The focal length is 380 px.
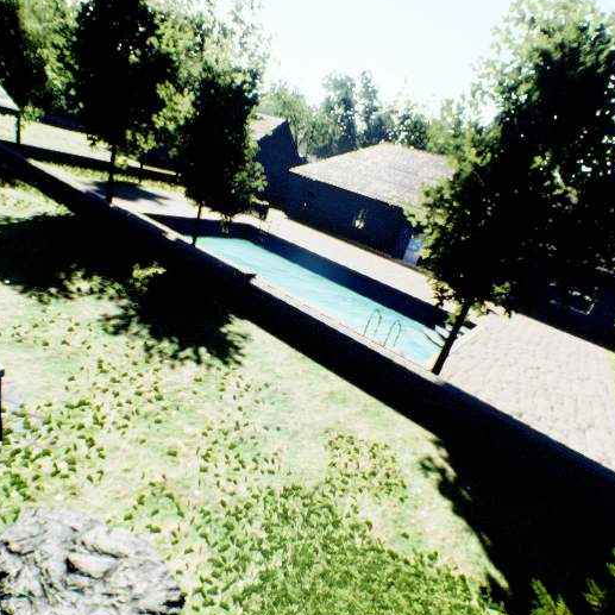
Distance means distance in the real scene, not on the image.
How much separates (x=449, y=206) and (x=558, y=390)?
790cm

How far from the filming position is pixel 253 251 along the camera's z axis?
23.7 m

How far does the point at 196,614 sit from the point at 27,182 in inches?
765

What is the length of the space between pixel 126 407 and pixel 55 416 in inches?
35.7

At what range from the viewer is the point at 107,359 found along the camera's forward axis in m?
6.54

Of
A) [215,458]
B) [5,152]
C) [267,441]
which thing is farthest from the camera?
[5,152]

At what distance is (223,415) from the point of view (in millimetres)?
6045

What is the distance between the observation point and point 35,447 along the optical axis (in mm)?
4442

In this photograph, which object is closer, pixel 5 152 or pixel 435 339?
pixel 435 339

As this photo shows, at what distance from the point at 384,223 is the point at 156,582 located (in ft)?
93.5

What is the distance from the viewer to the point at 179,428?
18.0 feet

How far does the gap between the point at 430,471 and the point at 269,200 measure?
120ft

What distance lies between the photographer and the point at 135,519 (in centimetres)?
397

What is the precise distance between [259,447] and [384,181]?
92.6 ft

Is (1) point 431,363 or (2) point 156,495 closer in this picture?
(2) point 156,495

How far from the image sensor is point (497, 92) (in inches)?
294

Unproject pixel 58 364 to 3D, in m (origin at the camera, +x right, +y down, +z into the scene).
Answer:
(-4.03, 0.93, 6.03)

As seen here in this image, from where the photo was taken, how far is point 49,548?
9.75 ft

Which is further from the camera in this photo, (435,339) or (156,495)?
(435,339)

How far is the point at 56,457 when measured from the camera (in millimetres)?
4360

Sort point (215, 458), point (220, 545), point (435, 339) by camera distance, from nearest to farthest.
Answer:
point (220, 545), point (215, 458), point (435, 339)

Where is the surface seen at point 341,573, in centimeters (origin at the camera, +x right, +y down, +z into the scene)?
(38, 295, 402)

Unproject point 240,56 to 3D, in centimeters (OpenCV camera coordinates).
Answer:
(-1000, -3727, 5950)
